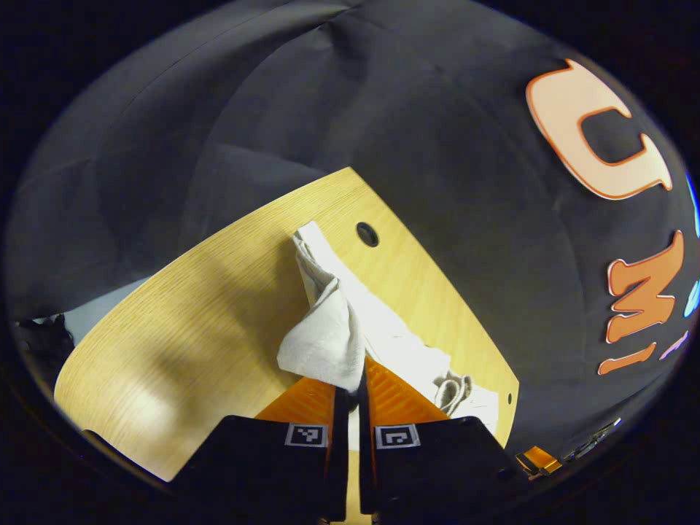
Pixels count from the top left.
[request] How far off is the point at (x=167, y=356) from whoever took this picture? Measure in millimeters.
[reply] 145 millimeters
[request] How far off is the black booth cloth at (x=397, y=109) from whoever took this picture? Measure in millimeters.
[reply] 357 millimeters
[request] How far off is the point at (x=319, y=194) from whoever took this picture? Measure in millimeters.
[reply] 403 millimeters
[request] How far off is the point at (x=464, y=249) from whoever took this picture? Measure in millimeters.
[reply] 504 millimeters
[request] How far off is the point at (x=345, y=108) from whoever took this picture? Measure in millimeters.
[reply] 356 millimeters
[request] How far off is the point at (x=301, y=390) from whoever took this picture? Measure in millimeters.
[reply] 100 millimeters
